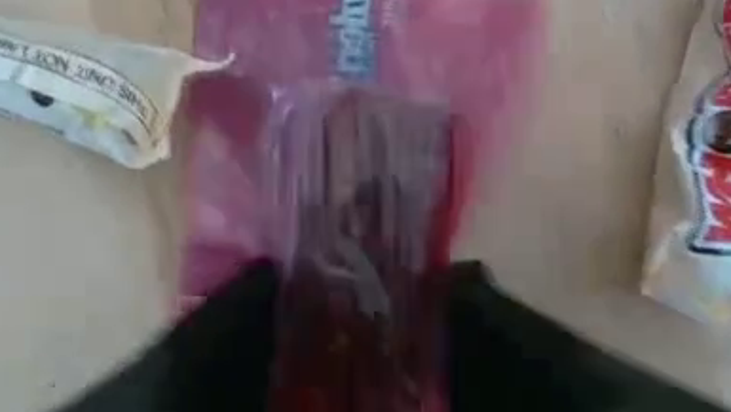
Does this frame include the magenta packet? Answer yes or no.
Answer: yes
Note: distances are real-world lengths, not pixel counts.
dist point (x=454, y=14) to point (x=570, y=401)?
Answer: roughly 5.9 centimetres
